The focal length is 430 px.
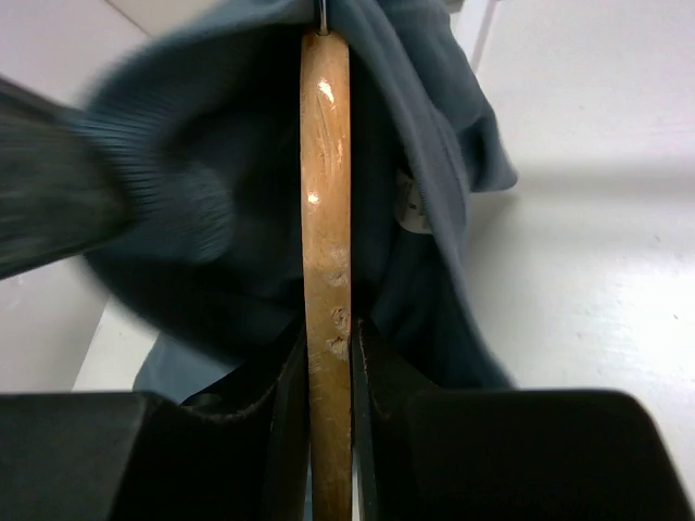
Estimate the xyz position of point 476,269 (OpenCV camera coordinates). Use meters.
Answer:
(0.110, 0.005, 0.375)

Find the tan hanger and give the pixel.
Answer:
(326, 163)

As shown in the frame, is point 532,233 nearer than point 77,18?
Yes

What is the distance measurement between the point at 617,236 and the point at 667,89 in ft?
0.43

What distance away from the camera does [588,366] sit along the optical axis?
0.30 m

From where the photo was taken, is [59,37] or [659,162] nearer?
[659,162]

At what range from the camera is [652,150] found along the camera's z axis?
0.33 meters

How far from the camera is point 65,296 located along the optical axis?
0.68 meters

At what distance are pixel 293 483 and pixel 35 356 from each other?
0.74 metres

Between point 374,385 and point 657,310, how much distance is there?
0.29 meters

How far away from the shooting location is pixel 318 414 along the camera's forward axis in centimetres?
11.1

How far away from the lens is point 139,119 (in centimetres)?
10.4

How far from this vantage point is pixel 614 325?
303 mm

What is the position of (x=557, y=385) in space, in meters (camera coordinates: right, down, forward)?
(0.150, 0.088, 0.308)

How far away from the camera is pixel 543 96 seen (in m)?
0.40

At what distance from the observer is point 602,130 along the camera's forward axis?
0.36 metres

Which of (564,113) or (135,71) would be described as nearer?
(135,71)

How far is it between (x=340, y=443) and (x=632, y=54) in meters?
0.42
